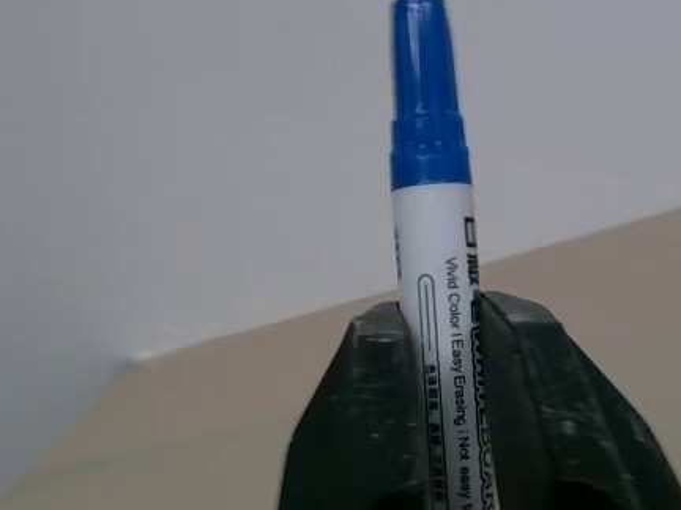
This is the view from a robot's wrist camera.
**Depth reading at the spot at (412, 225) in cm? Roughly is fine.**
Roughly 10 centimeters.

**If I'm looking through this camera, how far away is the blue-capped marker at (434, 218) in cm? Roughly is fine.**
It's roughly 9 centimeters from the lens.

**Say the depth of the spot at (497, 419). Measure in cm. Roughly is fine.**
About 8 centimeters from the camera.

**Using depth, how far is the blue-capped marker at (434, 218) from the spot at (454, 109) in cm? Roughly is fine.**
Roughly 2 centimeters.

